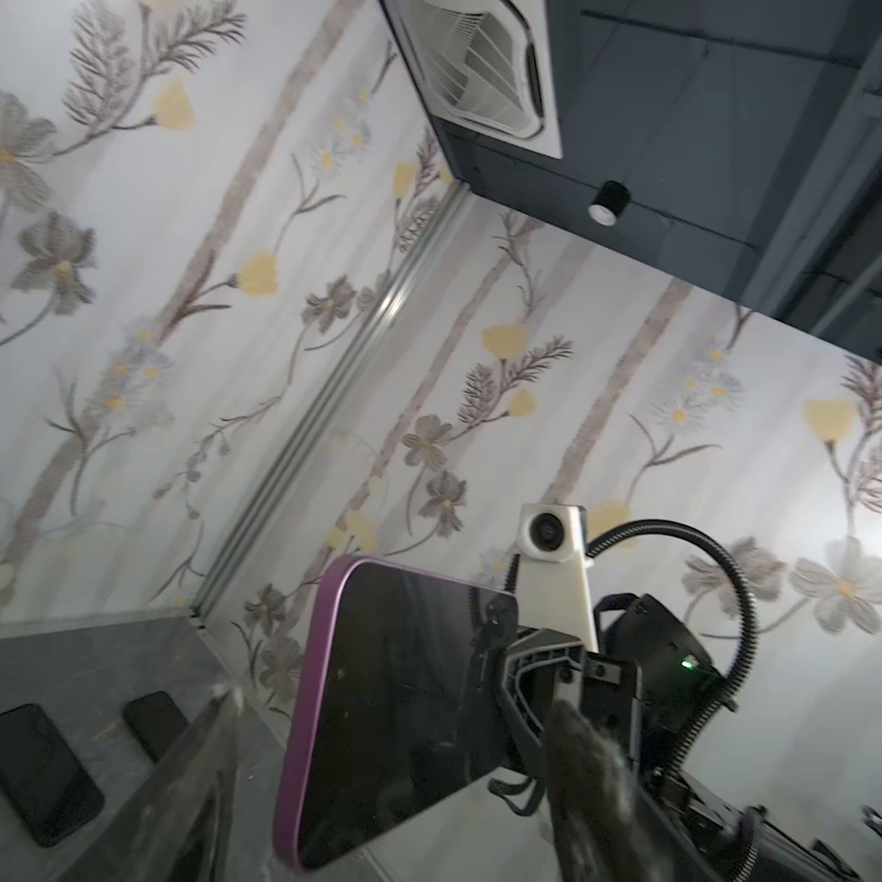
What lateral correction lines the TCP up with the pink-edged phone? Tell me briefly.
Estimate: 3 millimetres right.
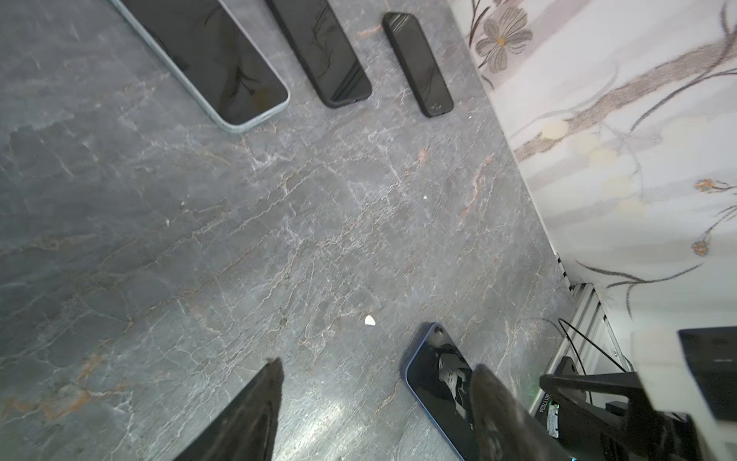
What lateral correction lines the TCP up with the grey phone case near x=234, y=128? Tell me briefly.
Estimate: 117 millimetres left.
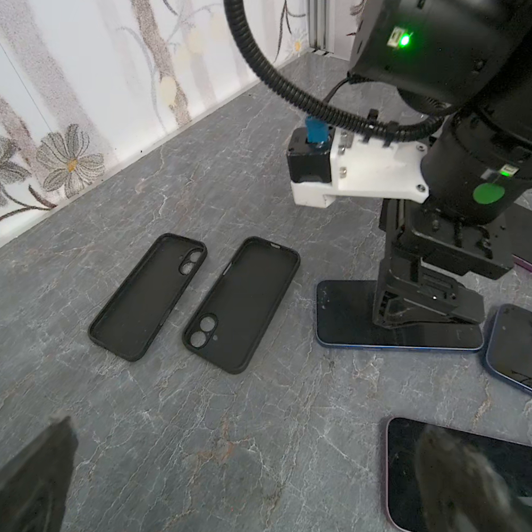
What lateral correction lines the TCP up with the dark phone case near x=124, y=328? Tell me briefly.
Estimate: 127 millimetres left.
